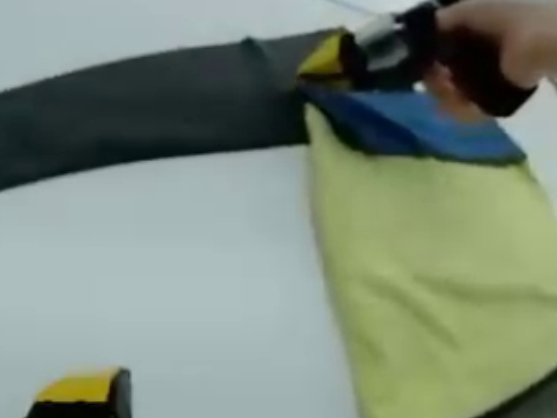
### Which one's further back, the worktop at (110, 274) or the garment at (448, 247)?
The garment, I'd say.

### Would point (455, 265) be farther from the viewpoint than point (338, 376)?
yep

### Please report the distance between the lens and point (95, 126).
Point (95, 126) sits about 250 mm away.

